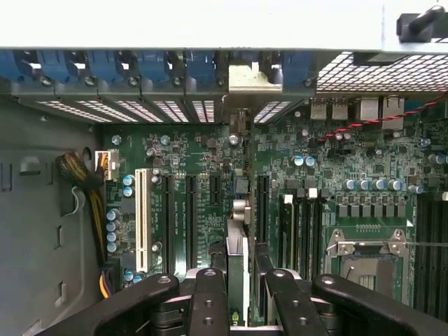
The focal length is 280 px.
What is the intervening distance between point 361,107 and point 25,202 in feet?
0.765

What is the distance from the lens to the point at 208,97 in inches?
5.42

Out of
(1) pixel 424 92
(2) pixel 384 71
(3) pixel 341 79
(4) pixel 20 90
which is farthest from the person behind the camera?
(1) pixel 424 92

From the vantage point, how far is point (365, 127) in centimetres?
22.8

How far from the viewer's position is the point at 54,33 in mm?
86

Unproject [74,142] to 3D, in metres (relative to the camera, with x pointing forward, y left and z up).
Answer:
(0.199, 0.108, 0.022)

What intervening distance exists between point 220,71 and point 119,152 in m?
0.141

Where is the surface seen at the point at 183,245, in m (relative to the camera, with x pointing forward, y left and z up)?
(0.238, 0.035, -0.065)

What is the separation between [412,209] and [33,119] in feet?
0.976

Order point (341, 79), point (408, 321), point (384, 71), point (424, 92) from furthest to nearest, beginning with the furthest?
point (424, 92) > point (341, 79) > point (384, 71) > point (408, 321)

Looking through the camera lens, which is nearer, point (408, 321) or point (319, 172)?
point (408, 321)

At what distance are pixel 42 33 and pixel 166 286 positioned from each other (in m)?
0.093

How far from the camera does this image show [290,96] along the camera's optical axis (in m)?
0.134

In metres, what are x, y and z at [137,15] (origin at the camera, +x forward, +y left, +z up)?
(0.086, 0.027, 0.049)

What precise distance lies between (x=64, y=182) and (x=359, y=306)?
0.185m

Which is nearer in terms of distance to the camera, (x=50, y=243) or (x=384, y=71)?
(x=384, y=71)

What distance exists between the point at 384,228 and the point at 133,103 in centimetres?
23.1

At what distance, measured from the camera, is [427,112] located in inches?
9.35

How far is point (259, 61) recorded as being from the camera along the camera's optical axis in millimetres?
121

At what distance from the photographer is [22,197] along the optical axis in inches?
5.75

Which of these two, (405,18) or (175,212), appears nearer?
(405,18)

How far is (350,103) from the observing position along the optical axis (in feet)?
0.733

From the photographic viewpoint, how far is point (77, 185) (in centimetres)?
17.3
